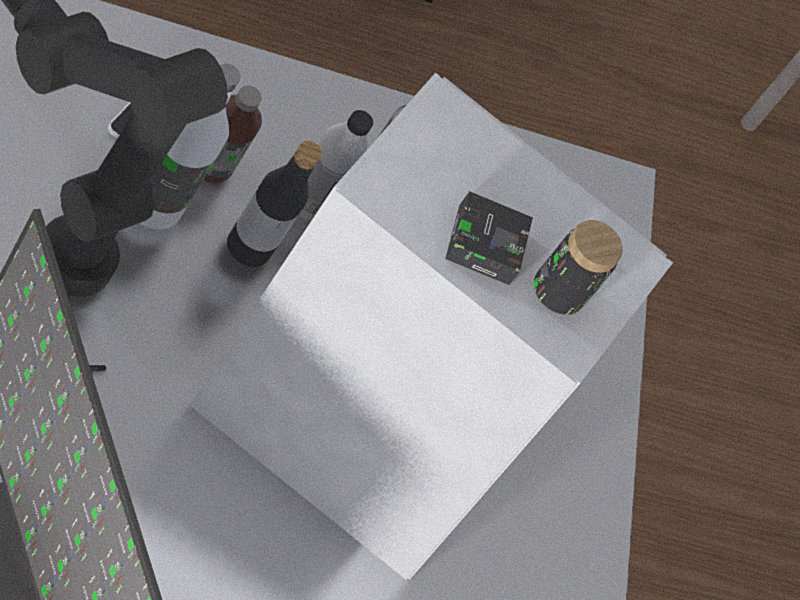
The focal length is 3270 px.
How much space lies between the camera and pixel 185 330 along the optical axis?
3990 mm

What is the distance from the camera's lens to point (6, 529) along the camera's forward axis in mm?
3761

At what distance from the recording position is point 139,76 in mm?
3618

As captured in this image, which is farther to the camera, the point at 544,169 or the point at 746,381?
the point at 746,381

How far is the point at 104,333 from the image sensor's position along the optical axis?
155.38 inches

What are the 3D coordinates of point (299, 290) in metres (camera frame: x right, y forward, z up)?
(-0.113, 3.672, 0.011)

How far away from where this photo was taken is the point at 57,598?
359.6 cm

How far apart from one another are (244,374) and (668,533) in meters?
1.375

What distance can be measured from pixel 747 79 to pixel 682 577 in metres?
0.979

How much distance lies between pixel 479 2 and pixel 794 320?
74.1 cm

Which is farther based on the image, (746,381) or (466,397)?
(746,381)

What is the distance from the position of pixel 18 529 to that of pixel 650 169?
111.9cm

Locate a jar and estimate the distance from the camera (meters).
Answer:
(578, 267), 3.471 meters

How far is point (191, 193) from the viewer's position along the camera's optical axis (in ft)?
13.091

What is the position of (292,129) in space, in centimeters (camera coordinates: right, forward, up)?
(-13.8, 419.4, 21.9)

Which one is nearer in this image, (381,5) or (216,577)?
(216,577)

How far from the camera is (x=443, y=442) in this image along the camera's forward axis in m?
3.710

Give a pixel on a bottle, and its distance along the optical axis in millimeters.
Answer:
[336, 158], 4021 millimeters

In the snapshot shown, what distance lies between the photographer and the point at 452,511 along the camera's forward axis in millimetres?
3787
